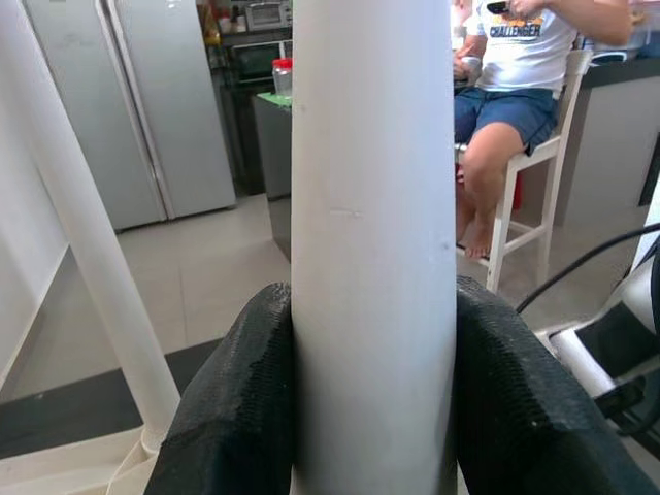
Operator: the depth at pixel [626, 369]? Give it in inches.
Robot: Roughly 11.6 inches from the viewpoint.
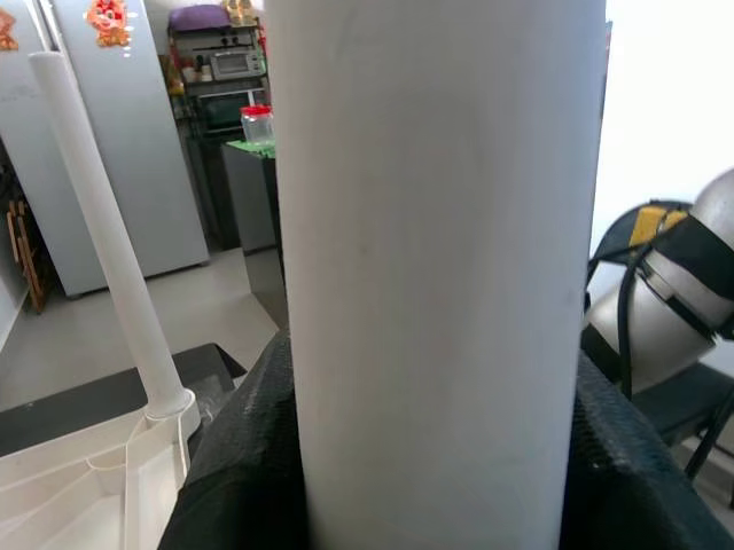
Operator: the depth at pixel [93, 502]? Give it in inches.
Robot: Roughly 17.8 inches from the viewpoint.
